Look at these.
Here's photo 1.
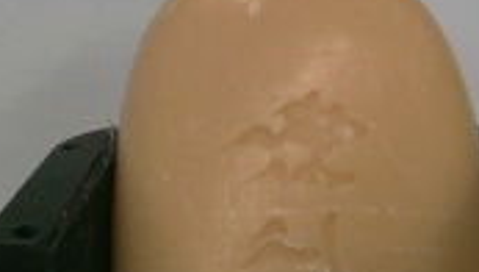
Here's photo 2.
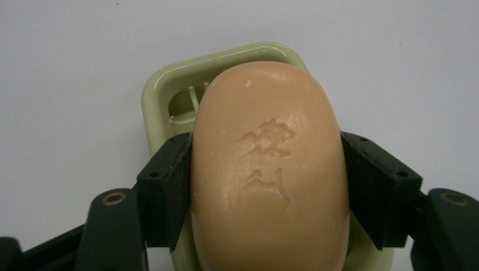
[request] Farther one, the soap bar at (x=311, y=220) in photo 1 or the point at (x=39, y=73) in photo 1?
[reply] The farther one is the point at (x=39, y=73) in photo 1.
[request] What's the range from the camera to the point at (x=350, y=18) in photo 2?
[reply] It's roughly 18.1 cm from the lens.
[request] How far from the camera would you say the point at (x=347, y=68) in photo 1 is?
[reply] About 8.2 cm from the camera.
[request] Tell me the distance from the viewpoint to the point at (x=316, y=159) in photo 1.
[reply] I'd estimate 7.8 cm.
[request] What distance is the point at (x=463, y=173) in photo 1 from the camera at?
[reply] The camera is 8.2 cm from the point at (x=463, y=173) in photo 1.
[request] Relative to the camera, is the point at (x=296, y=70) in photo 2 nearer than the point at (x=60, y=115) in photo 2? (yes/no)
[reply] yes
